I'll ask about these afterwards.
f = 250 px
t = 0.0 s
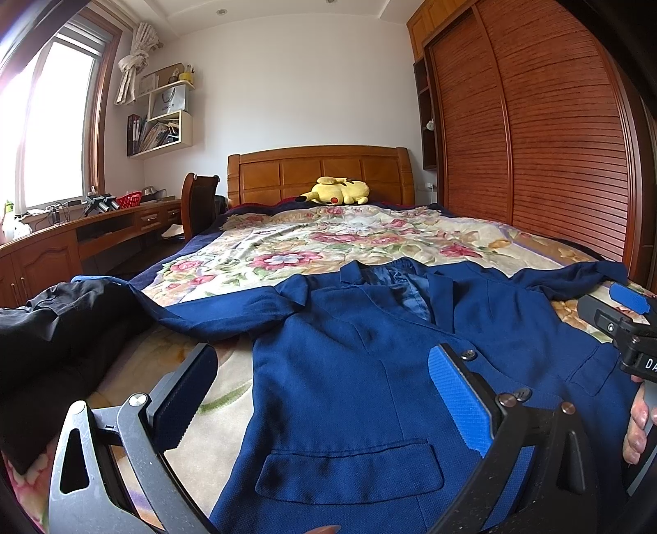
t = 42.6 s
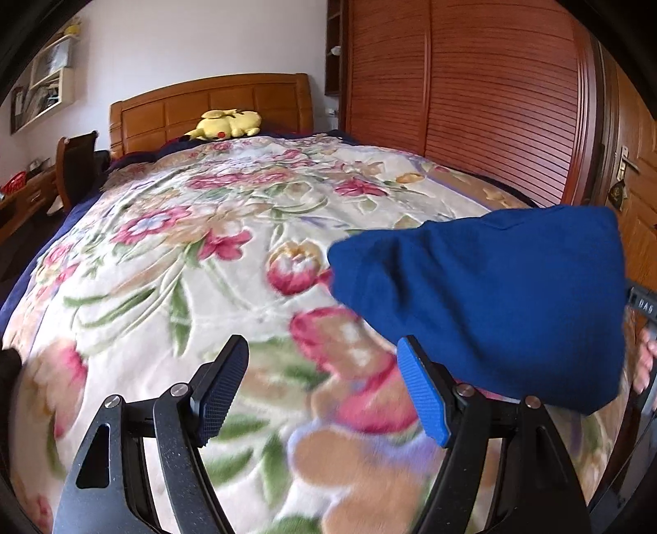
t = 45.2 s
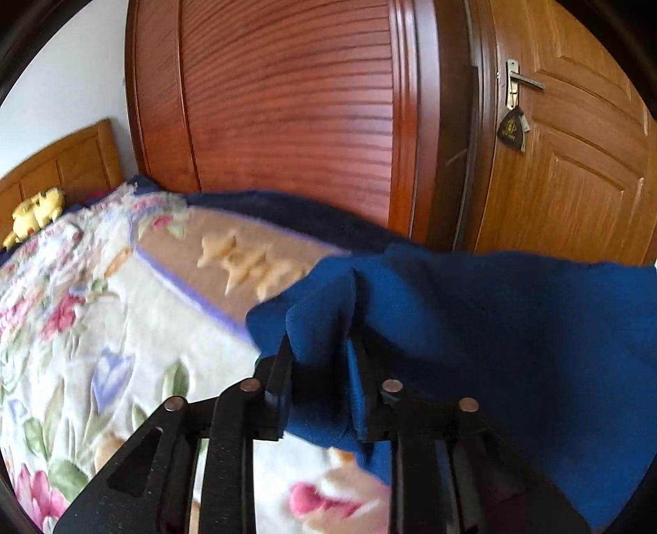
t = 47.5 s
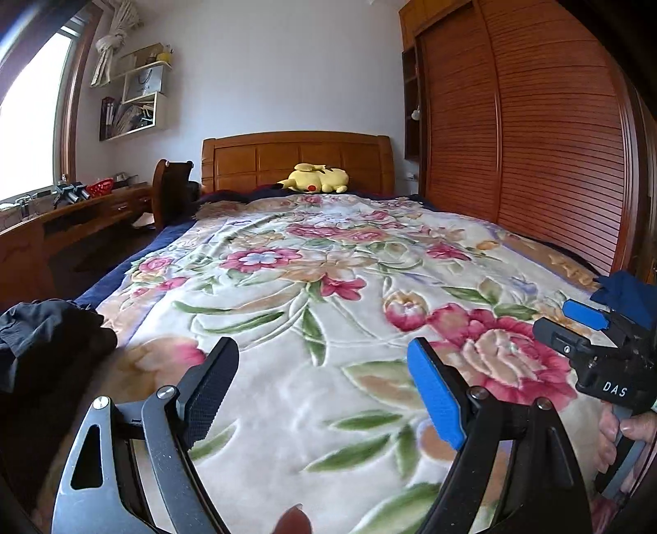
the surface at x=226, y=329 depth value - 35.3 centimeters
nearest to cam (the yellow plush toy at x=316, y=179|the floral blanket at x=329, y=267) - the floral blanket
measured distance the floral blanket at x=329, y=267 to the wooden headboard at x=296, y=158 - 138.1 centimeters
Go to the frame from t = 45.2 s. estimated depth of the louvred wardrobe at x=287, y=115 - 40.9 centimeters
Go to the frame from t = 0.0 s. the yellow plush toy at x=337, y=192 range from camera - 161.4 centimeters
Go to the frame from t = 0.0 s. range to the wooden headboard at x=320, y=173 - 178.5 centimeters
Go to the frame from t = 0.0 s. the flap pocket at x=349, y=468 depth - 14.2 centimeters
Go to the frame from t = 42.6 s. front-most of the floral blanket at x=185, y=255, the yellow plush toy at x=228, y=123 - the floral blanket
